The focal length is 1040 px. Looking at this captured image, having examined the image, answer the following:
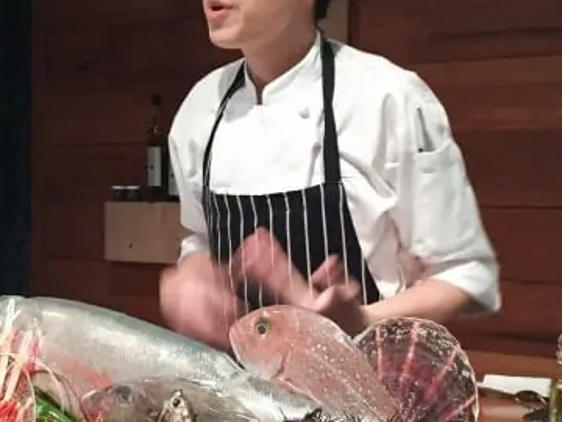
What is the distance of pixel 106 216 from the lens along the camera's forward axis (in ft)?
8.30

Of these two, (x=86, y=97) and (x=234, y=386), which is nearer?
(x=234, y=386)

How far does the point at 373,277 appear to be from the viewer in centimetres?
114

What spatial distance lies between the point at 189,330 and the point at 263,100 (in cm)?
31

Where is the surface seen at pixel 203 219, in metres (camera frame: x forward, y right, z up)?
(1.26, -0.09, -0.01)

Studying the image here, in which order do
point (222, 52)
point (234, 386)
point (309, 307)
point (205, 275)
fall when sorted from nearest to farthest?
point (234, 386) → point (309, 307) → point (205, 275) → point (222, 52)

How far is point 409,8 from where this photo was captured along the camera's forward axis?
214 centimetres

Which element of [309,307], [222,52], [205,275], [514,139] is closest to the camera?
[309,307]

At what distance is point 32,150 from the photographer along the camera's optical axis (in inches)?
108

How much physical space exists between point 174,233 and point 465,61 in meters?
0.77

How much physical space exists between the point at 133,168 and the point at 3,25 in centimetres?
61

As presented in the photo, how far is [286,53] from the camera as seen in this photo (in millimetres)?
1161

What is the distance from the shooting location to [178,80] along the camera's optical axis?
2457 millimetres

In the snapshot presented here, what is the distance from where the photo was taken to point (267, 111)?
3.82ft

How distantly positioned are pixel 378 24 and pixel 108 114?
0.77 metres

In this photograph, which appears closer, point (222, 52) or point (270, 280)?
point (270, 280)

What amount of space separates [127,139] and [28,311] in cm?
182

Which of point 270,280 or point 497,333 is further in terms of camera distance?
point 497,333

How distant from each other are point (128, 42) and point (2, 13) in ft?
1.56

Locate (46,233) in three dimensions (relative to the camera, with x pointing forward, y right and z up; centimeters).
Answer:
(271, -61, -6)

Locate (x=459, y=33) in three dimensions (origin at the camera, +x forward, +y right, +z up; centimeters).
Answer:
(207, 36, 35)

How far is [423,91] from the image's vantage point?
1.14 meters

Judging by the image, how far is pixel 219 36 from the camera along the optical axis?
114 centimetres
